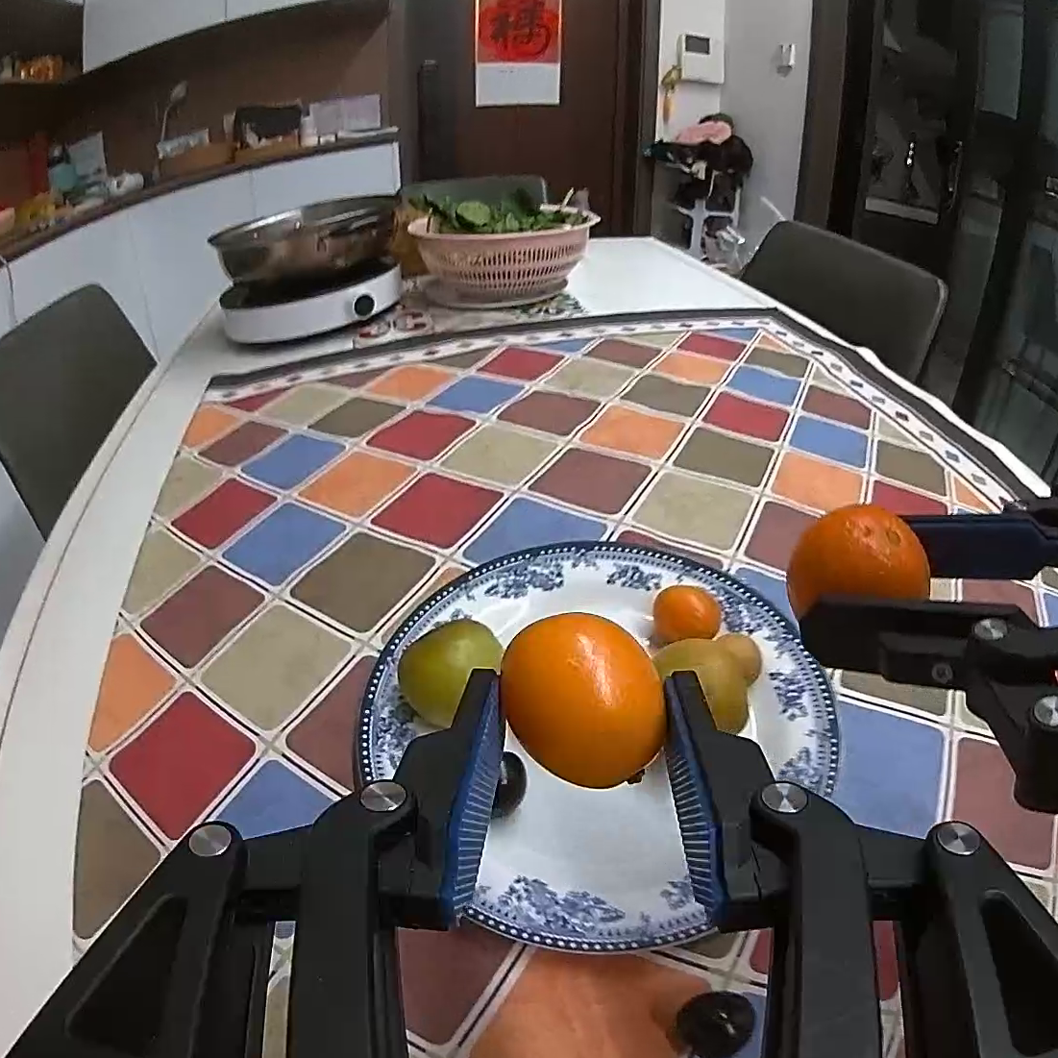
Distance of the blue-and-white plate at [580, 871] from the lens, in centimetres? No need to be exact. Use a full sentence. The blue-and-white plate at [580, 871] appears at a camera distance of 20 centimetres.
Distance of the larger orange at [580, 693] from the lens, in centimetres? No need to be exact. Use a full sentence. The larger orange at [580, 693] appears at a camera distance of 10 centimetres.
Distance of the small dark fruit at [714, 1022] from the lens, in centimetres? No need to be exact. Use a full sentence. The small dark fruit at [714, 1022] appears at a camera distance of 14 centimetres.
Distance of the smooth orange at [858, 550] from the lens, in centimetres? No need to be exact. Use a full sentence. The smooth orange at [858, 550] appears at a camera distance of 13 centimetres.
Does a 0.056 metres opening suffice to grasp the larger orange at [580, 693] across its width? yes
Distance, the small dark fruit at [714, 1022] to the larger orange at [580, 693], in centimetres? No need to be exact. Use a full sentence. From the small dark fruit at [714, 1022] to the larger orange at [580, 693] it is 14 centimetres.
